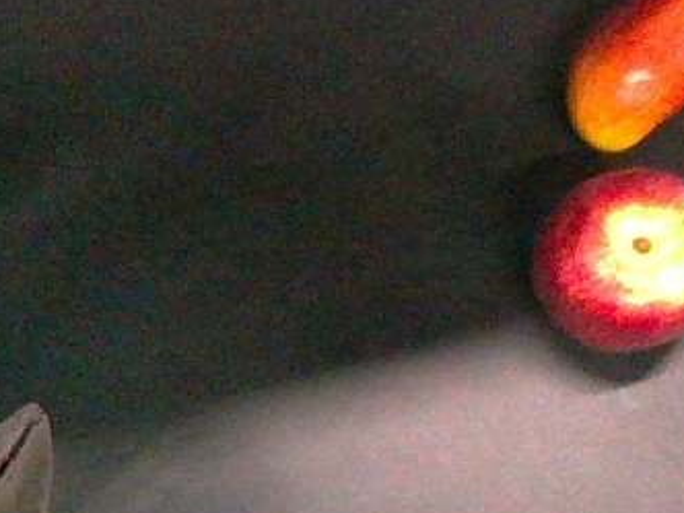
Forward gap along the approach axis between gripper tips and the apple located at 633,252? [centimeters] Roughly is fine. 21 cm.
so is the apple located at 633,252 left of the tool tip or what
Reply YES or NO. NO.
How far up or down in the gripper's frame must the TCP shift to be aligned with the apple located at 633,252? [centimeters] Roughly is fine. 10 cm down.
